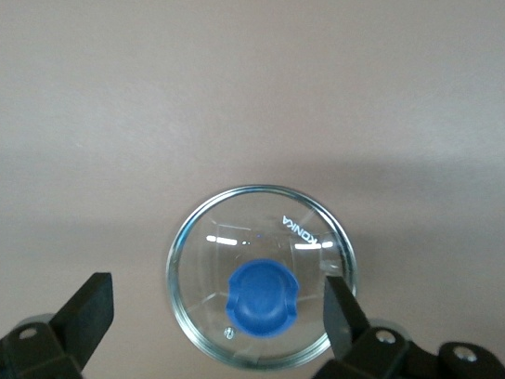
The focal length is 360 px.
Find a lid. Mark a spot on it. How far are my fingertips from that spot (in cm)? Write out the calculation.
Where the fingertips would meet: at (218, 296), depth ≈ 16.4 cm
Lid: at (241, 294), depth ≈ 28.2 cm
Forward = object depth - fingertip depth = 28.2 - 16.4 = 11.8 cm
Right of the fingertips ≈ 1.1 cm
Down from the fingertips ≈ 4.4 cm
Distance = √(forward² + right² + down²) = √(11.8² + 1.1² + 4.4²) = 12.6 cm
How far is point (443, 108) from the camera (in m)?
0.328
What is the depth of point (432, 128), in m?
0.329
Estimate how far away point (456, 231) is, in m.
0.330
